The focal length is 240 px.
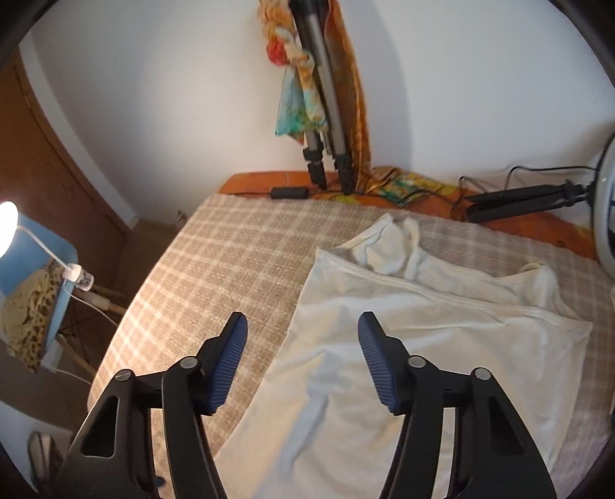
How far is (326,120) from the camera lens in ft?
0.853

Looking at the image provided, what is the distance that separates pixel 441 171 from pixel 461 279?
0.576 ft

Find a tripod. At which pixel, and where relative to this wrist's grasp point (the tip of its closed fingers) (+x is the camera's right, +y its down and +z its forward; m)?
(332, 111), offset (0.034, -0.211, 0.119)

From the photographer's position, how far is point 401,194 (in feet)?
1.022

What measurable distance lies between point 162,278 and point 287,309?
0.256 m

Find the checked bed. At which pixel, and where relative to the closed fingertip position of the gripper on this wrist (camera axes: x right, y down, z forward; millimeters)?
[215, 269], offset (-134, -14, 207)

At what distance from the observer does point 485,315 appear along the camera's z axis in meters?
0.186

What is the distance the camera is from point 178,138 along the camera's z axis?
0.495m

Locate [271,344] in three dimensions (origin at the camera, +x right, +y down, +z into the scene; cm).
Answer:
(-3.4, 9.7, 24.0)

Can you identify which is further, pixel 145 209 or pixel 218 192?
pixel 145 209

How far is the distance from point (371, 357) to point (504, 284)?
0.225 m

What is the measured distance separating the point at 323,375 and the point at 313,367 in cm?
1.1

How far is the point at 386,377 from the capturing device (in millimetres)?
71

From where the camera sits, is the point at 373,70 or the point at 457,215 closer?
the point at 373,70

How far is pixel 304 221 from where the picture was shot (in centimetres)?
33.9

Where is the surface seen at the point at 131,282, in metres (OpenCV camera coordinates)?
(-0.874, 0.142, 0.963)

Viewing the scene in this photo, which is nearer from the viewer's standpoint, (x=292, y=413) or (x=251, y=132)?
(x=292, y=413)

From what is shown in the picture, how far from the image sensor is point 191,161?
0.559m

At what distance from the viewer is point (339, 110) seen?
0.820ft
